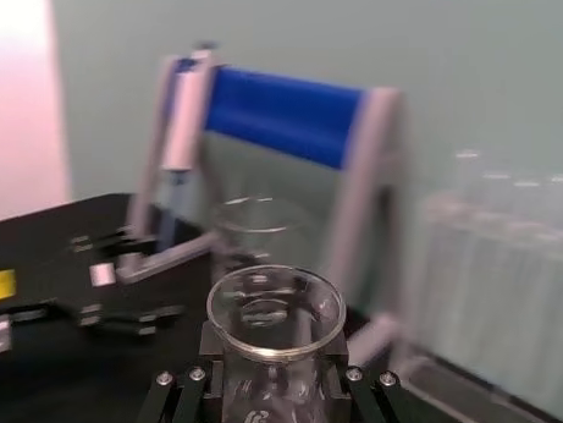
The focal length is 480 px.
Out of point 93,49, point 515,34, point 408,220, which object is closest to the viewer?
point 515,34

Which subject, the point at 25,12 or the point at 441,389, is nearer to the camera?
the point at 441,389

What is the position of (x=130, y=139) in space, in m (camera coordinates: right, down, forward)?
(-0.268, -0.127, 0.830)

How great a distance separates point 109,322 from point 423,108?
334 millimetres

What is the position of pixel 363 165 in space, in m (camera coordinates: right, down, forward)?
(0.064, -0.037, 0.385)

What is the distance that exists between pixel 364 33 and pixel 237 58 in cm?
19.0

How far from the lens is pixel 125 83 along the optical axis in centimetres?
79.6

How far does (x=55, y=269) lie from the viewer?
0.362 metres

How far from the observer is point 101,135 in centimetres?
89.6

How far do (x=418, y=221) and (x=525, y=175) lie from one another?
11.4 cm

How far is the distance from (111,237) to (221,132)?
16.0 cm

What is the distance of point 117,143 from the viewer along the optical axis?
0.864 meters

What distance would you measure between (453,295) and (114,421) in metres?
0.331

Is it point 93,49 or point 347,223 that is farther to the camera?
point 93,49

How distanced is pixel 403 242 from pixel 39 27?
0.828 meters

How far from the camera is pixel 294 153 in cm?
43.9

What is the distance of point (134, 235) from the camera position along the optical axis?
0.415 m

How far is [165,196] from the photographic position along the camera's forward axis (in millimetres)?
599

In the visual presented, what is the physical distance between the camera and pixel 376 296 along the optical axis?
1.827 feet

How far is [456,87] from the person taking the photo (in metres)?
0.432

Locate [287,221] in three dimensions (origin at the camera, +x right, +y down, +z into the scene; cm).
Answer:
(0.6, 1.1, 55.5)

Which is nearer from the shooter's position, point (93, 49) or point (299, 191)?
point (299, 191)

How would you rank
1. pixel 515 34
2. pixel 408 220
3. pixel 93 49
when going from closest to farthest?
pixel 515 34, pixel 408 220, pixel 93 49
